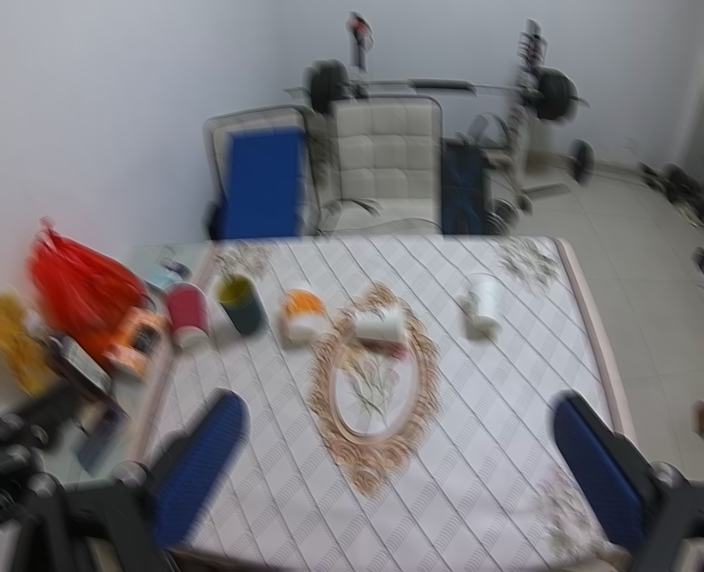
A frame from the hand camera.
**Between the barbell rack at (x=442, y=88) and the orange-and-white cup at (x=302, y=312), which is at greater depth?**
The barbell rack

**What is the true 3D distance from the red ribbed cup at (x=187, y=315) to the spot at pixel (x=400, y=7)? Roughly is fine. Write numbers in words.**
Two hundred thirteen centimetres

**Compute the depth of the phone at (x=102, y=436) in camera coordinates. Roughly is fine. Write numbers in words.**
Fifty-seven centimetres

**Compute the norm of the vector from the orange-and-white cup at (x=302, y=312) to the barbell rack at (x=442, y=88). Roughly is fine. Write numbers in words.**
One hundred seventy-five centimetres

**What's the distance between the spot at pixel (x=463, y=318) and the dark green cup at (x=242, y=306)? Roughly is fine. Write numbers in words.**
Forty-one centimetres

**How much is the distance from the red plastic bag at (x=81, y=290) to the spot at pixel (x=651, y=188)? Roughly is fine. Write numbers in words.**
Three hundred forty-four centimetres

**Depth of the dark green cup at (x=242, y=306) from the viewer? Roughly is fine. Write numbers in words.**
Sixty-five centimetres

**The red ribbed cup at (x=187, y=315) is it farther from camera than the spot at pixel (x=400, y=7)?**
No

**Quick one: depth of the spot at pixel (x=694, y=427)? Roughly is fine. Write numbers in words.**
Ninety-seven centimetres

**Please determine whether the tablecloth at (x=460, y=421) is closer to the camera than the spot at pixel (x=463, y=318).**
Yes

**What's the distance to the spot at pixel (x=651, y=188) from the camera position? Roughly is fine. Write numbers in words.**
Two hundred seventeen centimetres

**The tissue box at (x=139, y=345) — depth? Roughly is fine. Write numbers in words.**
Sixty-six centimetres

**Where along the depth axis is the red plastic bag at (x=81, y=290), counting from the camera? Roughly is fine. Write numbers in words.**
Sixty-four centimetres

